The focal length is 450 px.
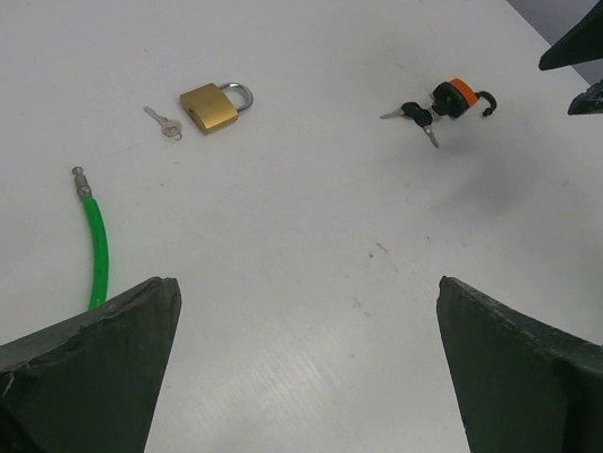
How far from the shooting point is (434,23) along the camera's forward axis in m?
0.63

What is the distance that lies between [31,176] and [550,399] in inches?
16.62

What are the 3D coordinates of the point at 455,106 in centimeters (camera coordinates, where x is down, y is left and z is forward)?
(-14.7, -18.9, 54.4)

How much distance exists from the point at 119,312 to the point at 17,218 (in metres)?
0.32

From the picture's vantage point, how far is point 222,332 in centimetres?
37.1

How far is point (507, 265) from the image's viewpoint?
480 mm

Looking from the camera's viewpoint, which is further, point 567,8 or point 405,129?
point 567,8

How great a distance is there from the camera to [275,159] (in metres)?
0.46

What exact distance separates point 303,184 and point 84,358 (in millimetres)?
376

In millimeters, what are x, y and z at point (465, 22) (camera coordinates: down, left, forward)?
(-302, -243, 655)

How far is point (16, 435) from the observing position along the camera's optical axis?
0.226ft

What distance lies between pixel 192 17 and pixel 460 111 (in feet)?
1.11

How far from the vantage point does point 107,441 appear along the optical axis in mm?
99

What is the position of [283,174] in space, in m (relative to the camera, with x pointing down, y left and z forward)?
(-0.053, 0.018, 0.455)

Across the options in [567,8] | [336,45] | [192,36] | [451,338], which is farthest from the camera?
[567,8]

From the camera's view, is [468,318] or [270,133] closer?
[468,318]

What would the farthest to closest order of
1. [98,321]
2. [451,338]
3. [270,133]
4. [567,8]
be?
[567,8]
[270,133]
[451,338]
[98,321]

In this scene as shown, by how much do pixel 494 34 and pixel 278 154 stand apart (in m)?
0.43

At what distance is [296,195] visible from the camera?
447 millimetres

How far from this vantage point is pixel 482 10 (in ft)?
2.23

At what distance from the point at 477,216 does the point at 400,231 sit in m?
0.10

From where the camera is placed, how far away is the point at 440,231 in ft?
1.56
